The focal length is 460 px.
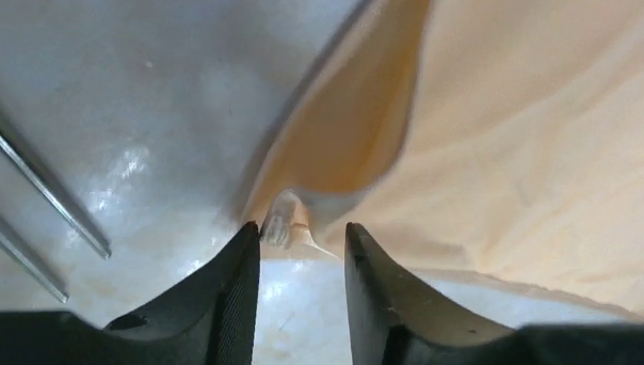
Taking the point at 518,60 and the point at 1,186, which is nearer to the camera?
the point at 1,186

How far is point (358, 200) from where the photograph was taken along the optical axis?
172 mm

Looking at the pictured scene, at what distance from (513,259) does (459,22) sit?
6.59 inches

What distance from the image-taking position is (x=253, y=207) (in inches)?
6.17

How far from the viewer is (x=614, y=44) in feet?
0.493

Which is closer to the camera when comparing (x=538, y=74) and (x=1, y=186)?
(x=1, y=186)

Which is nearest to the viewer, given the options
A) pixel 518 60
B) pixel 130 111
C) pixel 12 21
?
pixel 12 21

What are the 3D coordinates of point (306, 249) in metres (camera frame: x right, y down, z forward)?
(-0.006, 0.027, 0.186)

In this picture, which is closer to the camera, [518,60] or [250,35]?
[250,35]

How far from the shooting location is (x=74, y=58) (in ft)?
0.330

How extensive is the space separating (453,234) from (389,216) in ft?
0.142

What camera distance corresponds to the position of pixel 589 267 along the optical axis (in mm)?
299

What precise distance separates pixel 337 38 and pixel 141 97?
52mm

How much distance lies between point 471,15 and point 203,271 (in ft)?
0.313

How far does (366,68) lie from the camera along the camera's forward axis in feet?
0.417

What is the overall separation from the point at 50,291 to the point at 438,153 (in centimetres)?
14.5

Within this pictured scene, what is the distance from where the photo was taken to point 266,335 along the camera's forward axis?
0.238m

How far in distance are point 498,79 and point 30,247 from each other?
0.513ft

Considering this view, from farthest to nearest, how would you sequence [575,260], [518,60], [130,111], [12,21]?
[575,260] → [518,60] → [130,111] → [12,21]

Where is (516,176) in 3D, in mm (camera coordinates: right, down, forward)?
(80, -2, 192)

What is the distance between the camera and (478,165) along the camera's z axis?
178 millimetres

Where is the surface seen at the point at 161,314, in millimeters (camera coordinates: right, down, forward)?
(-27, 22, 76)

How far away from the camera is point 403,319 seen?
74 mm
